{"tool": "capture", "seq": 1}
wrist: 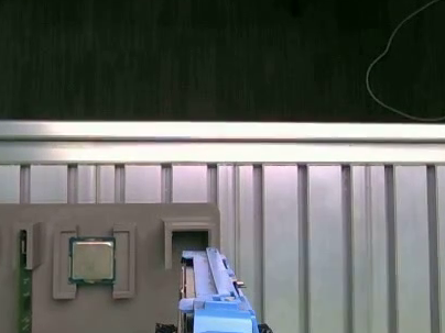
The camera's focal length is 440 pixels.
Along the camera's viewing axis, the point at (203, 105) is 1.210 metres out.
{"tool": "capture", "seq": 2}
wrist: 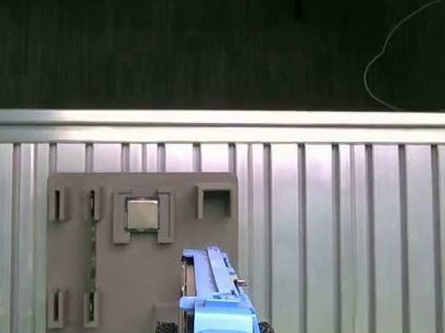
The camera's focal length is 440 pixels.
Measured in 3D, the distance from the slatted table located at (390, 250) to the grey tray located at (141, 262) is 0.283 metres.
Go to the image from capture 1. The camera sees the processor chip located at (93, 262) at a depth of 0.342 metres.
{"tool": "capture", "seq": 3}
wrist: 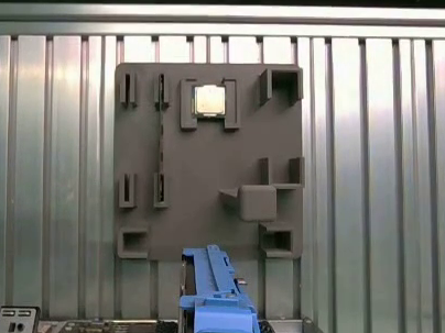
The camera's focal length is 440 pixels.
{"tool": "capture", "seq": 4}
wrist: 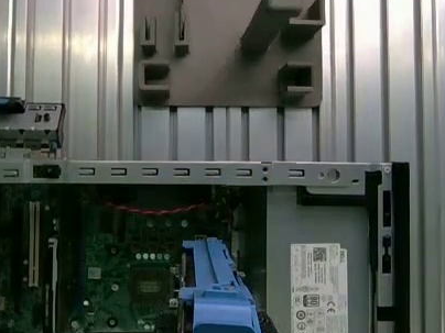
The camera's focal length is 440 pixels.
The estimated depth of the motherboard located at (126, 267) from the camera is 0.454 metres.
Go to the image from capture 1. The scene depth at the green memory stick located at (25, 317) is 0.338 metres.
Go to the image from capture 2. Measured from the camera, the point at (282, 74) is 1.356 metres away.
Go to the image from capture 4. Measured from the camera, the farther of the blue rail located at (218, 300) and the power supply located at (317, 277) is the power supply.
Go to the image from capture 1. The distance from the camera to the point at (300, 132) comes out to 0.389 metres.
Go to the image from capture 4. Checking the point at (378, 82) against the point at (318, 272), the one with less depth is the point at (318, 272).
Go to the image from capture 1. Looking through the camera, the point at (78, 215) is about 0.350 metres away.
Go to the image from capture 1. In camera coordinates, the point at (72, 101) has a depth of 1.160 metres.
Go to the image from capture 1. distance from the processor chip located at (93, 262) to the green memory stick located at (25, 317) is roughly 0.070 metres
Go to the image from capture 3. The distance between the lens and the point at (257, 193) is 0.347 metres.
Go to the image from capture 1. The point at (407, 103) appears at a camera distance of 1.295 metres.
